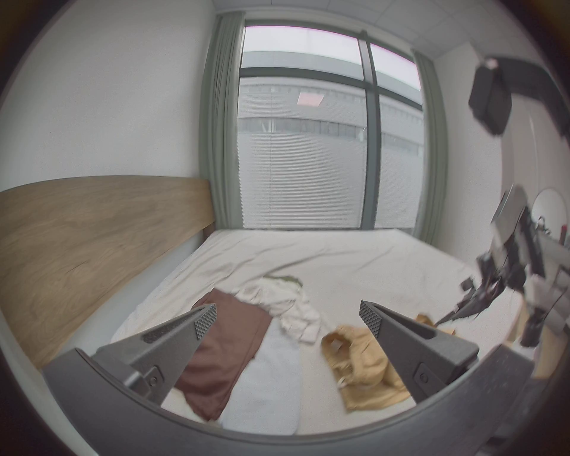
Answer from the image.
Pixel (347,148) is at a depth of 144.1 centimetres.
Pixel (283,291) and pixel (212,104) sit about 154.1 centimetres from each other.
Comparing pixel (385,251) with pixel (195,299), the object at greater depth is pixel (385,251).
